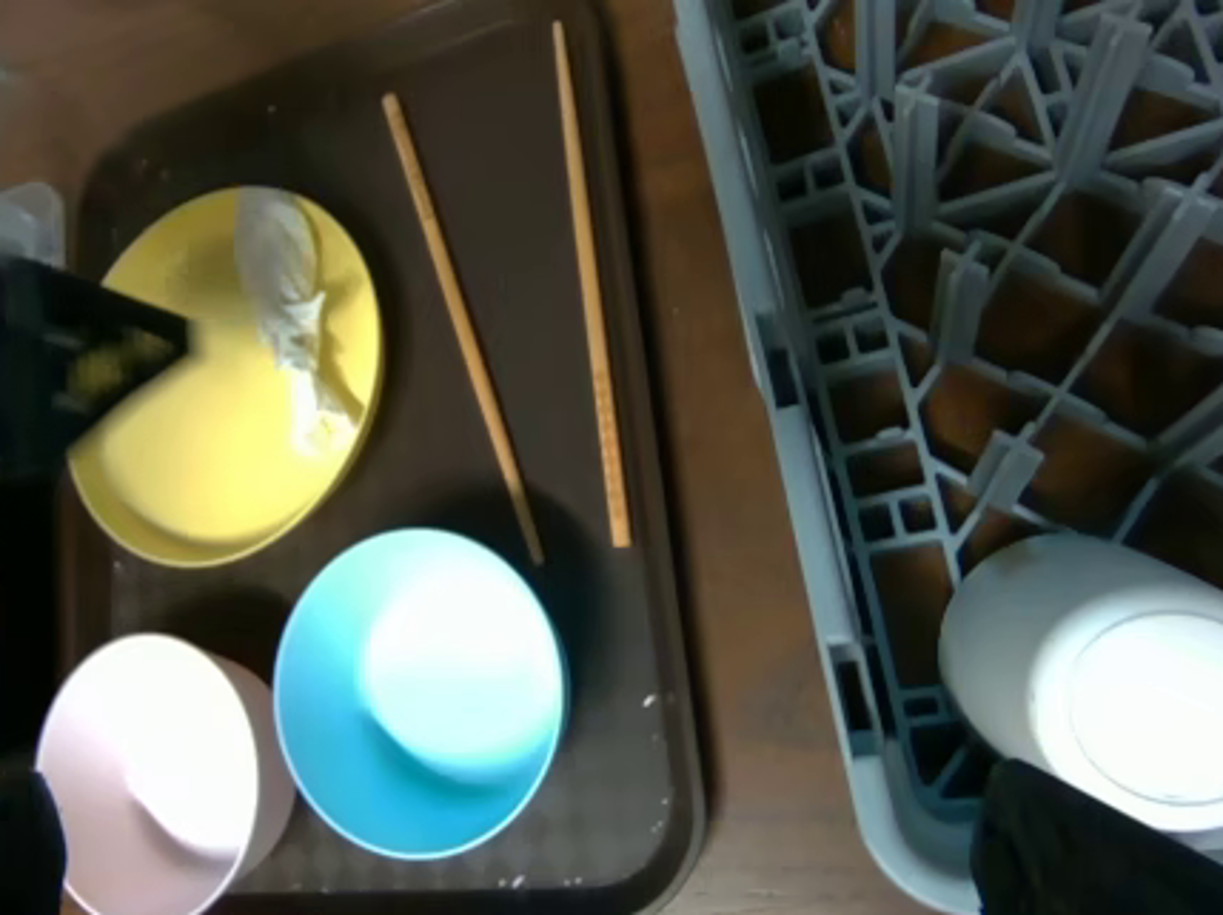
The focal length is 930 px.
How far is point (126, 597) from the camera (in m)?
0.457
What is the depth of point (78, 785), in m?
0.416
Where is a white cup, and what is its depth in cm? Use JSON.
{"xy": [161, 765], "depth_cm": 42.6}
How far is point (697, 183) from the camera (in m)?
0.376
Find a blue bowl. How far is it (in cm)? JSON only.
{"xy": [423, 665], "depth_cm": 38.2}
